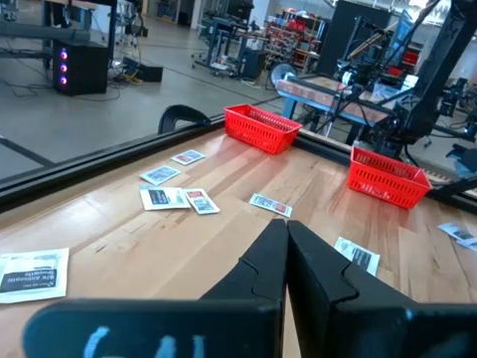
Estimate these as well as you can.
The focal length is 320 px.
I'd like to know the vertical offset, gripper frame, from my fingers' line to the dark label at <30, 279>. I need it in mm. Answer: 106 down
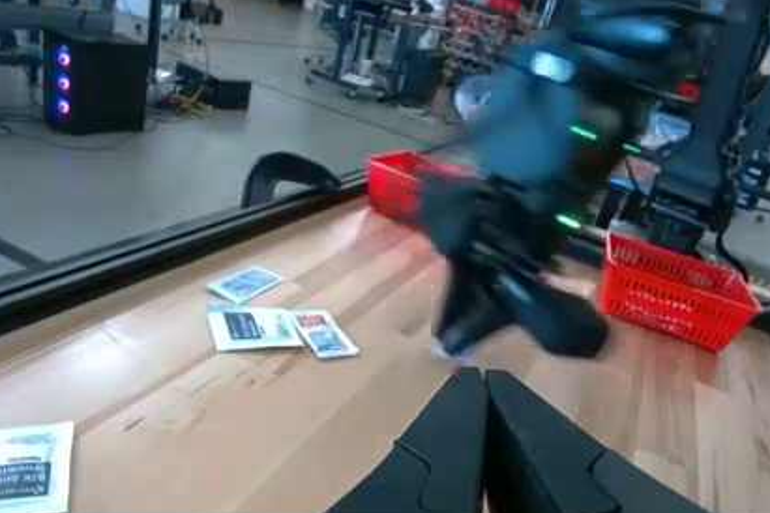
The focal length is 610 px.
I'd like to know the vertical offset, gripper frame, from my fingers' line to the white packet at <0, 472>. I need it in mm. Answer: 105 down
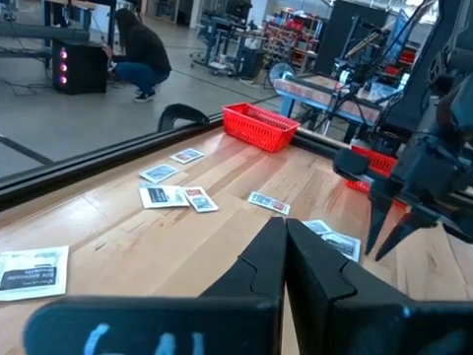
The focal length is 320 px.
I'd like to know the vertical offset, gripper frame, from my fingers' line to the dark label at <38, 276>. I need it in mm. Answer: 107 down
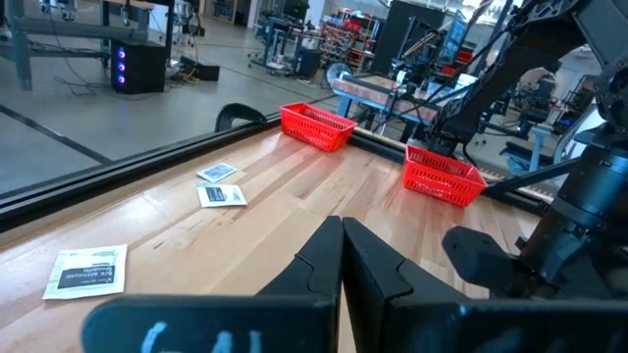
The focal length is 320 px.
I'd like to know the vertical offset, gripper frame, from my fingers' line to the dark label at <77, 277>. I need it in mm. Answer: 104 down
